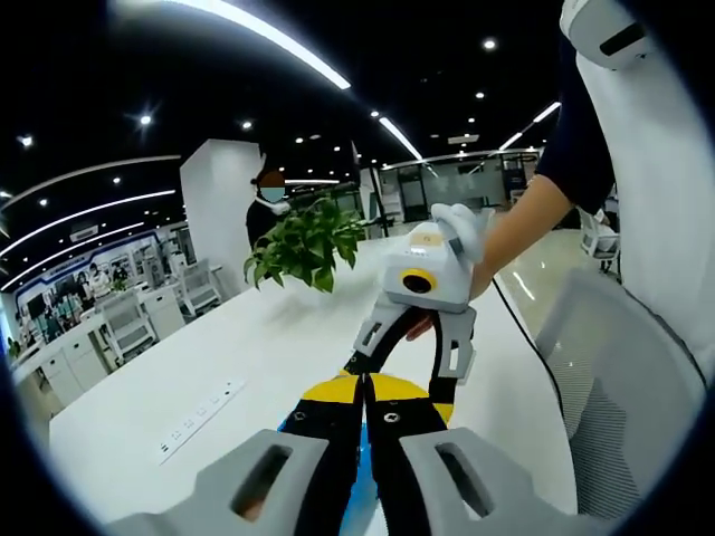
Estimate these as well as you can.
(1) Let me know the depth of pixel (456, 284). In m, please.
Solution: 0.169 meters
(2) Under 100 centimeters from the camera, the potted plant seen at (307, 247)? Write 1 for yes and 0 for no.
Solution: 1
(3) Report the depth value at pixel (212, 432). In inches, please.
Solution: 10.7 inches
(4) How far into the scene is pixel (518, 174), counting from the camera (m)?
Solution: 4.854 meters
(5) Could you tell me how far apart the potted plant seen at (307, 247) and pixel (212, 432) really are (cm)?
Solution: 52.2 centimeters
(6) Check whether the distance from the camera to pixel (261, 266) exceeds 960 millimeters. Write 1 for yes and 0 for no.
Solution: 0
